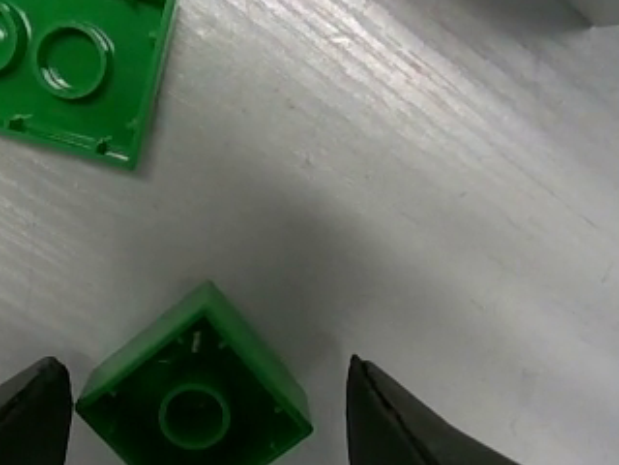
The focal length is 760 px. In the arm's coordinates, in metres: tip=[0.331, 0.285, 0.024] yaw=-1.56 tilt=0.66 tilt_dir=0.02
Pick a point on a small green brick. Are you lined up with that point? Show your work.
Small green brick: pixel (196, 403)
Spot straight below the gripper: (206, 378)
Offset right in the picture ~ -0.001 m
Offset up in the picture ~ -0.003 m
Picture right, in the arm's axes = (cos(yaw), sin(yaw)) = (cos(-1.56), sin(-1.56)) = (0.011, -1.000)
Picture up, in the arm's axes = (-sin(yaw), cos(yaw)) = (1.000, 0.011)
Move = offset right * picture right + offset up * picture up = -0.001 * (0.011, -1.000) + (-0.003) * (1.000, 0.011) = (-0.003, 0.001) m
Goal = tip + move = (0.331, 0.285) + (-0.003, 0.001) = (0.328, 0.286) m
Distance to move = sqrt((-0.003)**2 + 0.001**2) = 0.003 m
Lined up (within 0.02 m)? 0.003 < 0.02, so yes
